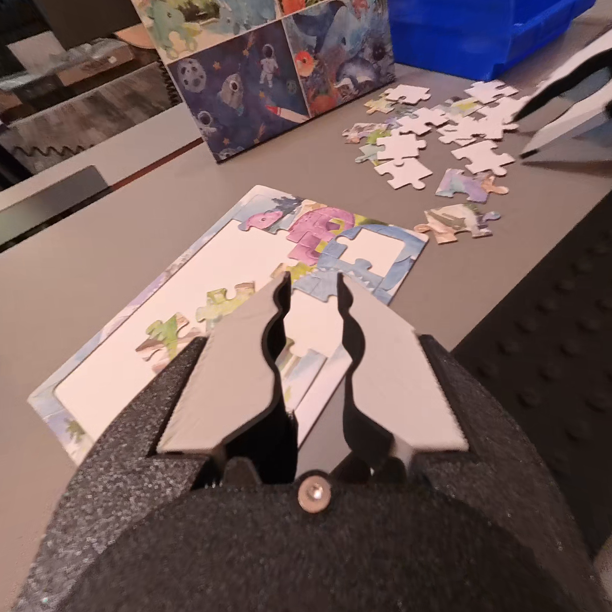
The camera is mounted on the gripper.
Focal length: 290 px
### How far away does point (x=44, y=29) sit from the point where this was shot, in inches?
118.4 in

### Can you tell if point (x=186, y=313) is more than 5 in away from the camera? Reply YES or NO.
YES

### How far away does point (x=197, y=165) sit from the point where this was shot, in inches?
16.3 in

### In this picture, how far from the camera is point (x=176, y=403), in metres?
0.074 m

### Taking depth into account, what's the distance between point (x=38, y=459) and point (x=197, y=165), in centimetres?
36.5 cm

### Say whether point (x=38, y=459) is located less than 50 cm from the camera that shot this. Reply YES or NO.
YES

